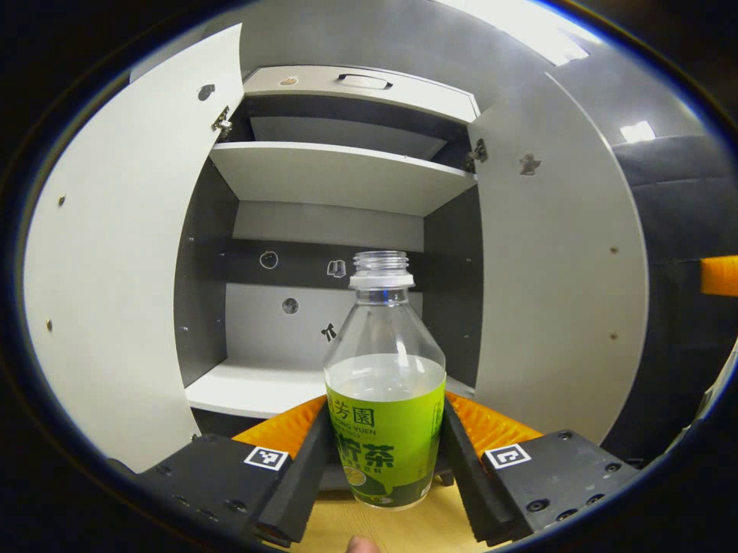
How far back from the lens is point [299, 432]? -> The camera is 9.2 cm from point [299, 432].
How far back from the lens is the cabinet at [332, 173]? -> The camera is 43.9 cm from the cabinet at [332, 173].
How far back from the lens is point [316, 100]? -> The camera is 36.6 cm from point [316, 100].
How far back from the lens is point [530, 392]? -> The camera is 23.7 cm from point [530, 392].
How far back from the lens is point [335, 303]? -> The camera is 59.5 cm from point [335, 303].
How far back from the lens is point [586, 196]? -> The camera is 18.7 cm from point [586, 196].
